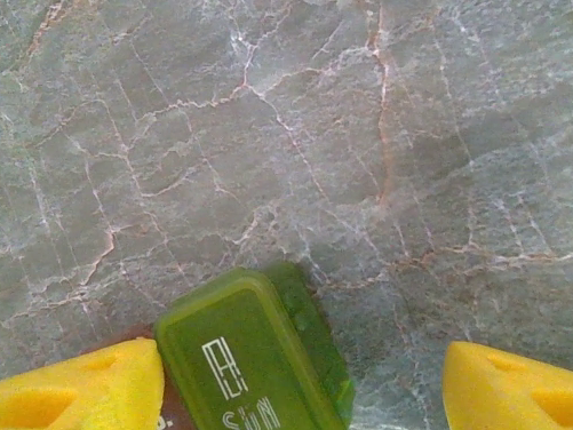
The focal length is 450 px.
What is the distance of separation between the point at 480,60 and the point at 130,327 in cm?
11.2

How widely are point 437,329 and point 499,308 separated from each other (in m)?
0.01

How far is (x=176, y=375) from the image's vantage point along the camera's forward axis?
0.305 feet

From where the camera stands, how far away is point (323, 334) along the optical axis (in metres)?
0.10

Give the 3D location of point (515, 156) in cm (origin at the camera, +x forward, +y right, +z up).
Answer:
(8.8, 4.6, 1.2)

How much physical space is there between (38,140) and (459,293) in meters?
0.12

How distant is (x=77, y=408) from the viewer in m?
0.07

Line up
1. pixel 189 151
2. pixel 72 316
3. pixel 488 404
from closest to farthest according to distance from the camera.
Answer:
1. pixel 488 404
2. pixel 189 151
3. pixel 72 316

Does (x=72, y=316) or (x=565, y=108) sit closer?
(x=565, y=108)

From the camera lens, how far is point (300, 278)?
4.16 inches

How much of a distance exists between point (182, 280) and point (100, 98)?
2.20 inches

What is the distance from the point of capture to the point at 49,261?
0.452 ft

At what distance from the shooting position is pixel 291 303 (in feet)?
0.31

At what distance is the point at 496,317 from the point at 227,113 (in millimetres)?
77

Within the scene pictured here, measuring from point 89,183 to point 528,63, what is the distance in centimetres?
11.5

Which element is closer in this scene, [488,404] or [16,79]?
[488,404]

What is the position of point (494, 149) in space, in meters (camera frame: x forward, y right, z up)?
(0.089, 0.043, 0.013)

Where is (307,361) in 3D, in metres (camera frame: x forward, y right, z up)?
(0.087, 0.004, -0.028)

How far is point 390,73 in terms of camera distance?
95 mm

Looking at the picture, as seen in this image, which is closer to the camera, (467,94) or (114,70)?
(467,94)

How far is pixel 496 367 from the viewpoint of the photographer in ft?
0.26

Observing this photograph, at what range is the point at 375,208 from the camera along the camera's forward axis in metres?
0.10

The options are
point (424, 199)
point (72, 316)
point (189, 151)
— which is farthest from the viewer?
point (72, 316)
